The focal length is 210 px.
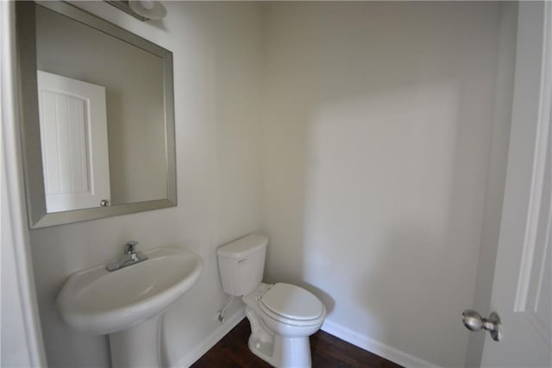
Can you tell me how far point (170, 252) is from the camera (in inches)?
40.5

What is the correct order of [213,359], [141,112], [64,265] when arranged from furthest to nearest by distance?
1. [213,359]
2. [141,112]
3. [64,265]

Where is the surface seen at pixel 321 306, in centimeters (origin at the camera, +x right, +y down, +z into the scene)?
(27, 74, 125)

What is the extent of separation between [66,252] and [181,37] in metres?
1.14

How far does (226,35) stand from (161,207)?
115cm

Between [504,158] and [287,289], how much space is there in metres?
1.31

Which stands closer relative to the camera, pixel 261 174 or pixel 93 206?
pixel 93 206

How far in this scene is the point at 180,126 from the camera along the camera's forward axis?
1132 mm

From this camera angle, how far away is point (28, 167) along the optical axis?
2.29 feet

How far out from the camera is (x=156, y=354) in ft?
3.11

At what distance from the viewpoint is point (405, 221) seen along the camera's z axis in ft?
3.98

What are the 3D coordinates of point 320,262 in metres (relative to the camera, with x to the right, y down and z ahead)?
(0.33, 0.58, 1.52)

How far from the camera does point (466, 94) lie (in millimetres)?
1022

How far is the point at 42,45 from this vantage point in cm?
73

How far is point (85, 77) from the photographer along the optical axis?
83 cm

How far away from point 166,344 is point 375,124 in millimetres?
1747

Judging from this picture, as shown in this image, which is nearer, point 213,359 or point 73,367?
point 73,367

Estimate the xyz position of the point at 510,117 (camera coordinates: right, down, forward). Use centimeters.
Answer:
(97, -27, 85)

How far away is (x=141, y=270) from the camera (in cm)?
92

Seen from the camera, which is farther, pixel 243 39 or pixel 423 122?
pixel 243 39

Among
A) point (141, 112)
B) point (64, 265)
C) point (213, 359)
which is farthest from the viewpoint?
point (213, 359)

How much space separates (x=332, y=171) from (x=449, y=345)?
117 centimetres

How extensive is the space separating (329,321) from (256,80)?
6.21ft
